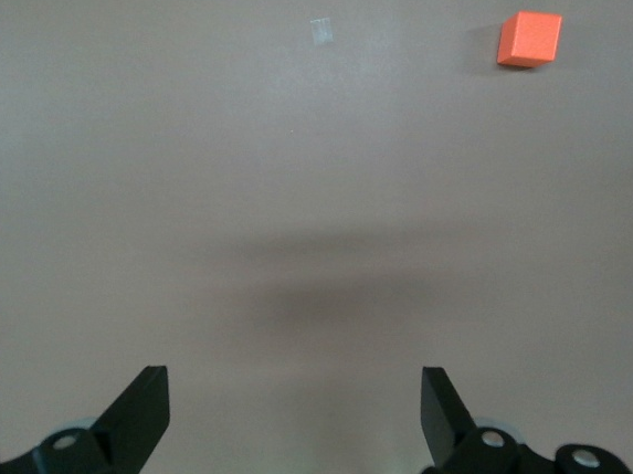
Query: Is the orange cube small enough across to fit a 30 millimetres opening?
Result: no
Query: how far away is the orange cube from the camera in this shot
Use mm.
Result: 478
